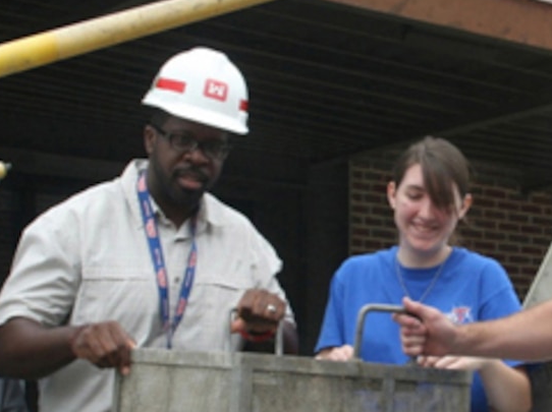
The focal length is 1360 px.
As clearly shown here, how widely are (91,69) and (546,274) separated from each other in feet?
10.3

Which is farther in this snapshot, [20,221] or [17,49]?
[20,221]

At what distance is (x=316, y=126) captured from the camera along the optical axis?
7539 millimetres

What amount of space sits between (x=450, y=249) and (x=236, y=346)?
0.75m

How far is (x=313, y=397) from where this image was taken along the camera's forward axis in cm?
289

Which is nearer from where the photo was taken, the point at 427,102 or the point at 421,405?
the point at 421,405

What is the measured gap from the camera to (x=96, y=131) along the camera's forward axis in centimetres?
724

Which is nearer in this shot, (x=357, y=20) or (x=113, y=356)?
(x=113, y=356)

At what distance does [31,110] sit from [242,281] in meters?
3.67

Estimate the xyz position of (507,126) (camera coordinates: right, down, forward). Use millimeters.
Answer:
(1311, -449, 7725)

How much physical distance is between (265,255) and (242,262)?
0.34ft

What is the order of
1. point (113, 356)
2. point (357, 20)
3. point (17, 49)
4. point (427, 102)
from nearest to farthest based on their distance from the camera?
point (17, 49) → point (113, 356) → point (357, 20) → point (427, 102)

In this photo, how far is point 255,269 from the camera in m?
3.60

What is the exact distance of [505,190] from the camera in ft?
29.5

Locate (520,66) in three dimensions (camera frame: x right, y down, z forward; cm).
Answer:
(117, -67, 656)

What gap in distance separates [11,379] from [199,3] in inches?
63.4

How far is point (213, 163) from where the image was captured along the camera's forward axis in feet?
11.3

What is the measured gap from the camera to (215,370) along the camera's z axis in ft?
9.30

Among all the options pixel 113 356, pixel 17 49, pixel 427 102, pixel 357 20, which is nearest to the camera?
pixel 17 49

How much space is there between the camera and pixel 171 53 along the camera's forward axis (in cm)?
618

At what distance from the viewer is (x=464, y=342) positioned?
9.94 feet

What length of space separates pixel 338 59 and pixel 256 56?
15.6 inches

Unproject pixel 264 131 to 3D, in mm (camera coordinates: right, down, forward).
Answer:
(-65, -413, 7586)
